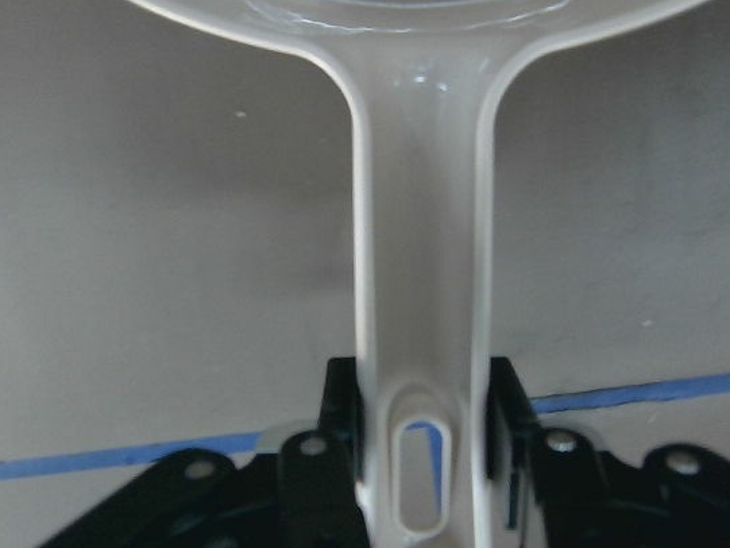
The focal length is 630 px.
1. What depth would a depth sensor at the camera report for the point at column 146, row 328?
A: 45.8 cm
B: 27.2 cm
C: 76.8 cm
B
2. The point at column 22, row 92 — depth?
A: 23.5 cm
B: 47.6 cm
A
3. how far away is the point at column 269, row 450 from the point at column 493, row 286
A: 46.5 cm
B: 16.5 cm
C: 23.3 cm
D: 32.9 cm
B
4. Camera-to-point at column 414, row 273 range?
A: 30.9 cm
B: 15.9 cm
B
